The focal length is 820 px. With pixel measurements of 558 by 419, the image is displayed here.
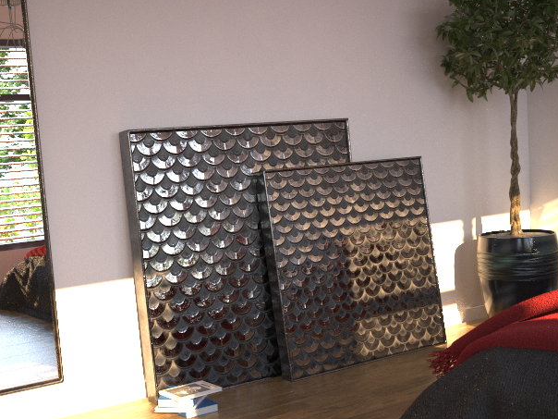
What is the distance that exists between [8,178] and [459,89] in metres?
2.70

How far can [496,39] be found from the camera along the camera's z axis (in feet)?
14.4

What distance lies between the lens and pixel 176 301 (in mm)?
3724

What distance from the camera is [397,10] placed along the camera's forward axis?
4590 mm

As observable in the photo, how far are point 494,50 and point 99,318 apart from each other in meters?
2.39

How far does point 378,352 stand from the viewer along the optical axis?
420cm

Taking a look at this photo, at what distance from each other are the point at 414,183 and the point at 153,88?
1529 millimetres

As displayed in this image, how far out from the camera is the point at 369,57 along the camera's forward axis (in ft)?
14.7

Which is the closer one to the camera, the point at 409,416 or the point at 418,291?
the point at 409,416

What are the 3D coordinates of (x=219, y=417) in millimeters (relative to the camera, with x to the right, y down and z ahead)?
(-252, 881, 3425)

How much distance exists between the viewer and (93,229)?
3624 mm

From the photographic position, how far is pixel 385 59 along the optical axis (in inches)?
179

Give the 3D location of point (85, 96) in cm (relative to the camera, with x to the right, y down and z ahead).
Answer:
(-85, -50, 359)

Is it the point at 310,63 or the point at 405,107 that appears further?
the point at 405,107

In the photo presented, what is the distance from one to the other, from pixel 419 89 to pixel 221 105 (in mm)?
1304

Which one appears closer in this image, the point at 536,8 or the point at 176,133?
the point at 176,133

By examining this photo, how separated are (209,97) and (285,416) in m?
1.55

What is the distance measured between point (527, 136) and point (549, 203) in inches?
17.5

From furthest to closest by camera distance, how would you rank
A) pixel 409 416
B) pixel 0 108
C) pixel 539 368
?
pixel 0 108 → pixel 409 416 → pixel 539 368

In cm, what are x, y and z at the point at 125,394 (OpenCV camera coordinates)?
(-71, 85, 371)

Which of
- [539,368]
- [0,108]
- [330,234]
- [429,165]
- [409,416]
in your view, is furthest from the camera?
[429,165]

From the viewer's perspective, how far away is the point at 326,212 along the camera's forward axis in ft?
13.5

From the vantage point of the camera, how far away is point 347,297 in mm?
4130
